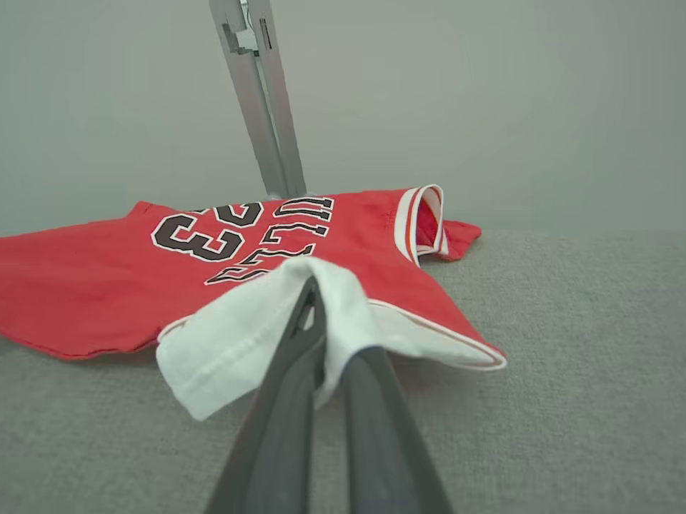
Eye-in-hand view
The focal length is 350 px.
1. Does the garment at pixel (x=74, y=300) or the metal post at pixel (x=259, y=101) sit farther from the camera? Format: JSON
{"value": "metal post"}
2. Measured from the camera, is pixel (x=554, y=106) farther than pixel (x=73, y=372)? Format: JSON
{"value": true}
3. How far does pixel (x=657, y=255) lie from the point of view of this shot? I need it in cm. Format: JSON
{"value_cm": 27.3}
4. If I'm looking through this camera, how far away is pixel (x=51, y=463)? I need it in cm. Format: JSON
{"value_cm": 17.6}
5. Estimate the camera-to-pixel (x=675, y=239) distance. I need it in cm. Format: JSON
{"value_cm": 29.2}
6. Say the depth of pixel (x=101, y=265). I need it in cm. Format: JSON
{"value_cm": 25.6}
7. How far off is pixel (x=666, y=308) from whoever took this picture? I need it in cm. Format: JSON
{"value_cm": 22.9}
